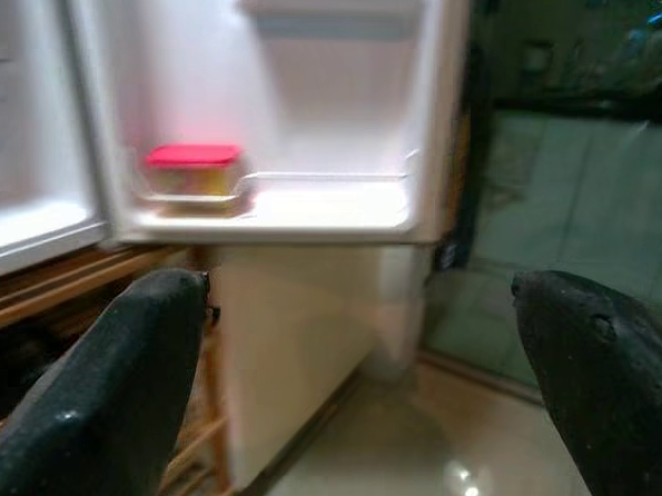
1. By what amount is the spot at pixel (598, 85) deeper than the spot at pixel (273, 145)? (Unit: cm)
43.9
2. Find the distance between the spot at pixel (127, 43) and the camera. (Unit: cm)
42.6
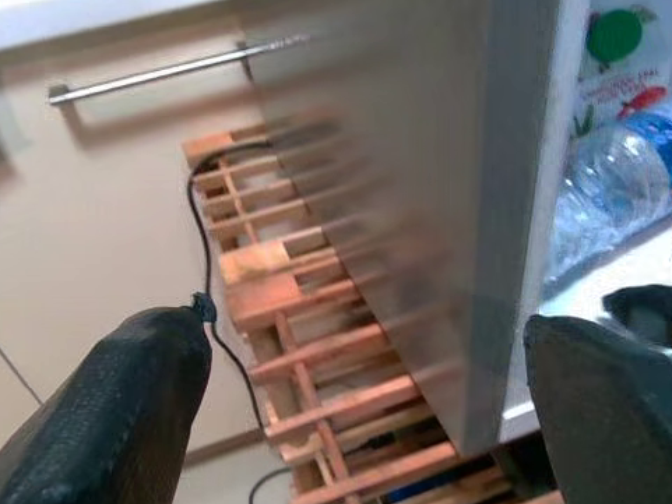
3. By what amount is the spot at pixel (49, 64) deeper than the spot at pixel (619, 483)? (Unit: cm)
41.2
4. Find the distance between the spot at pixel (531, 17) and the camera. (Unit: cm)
14.7
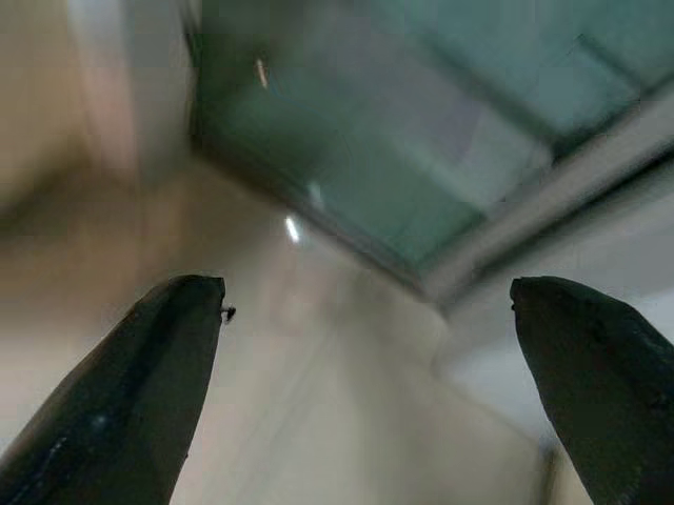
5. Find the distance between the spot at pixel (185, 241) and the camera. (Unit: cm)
85.5
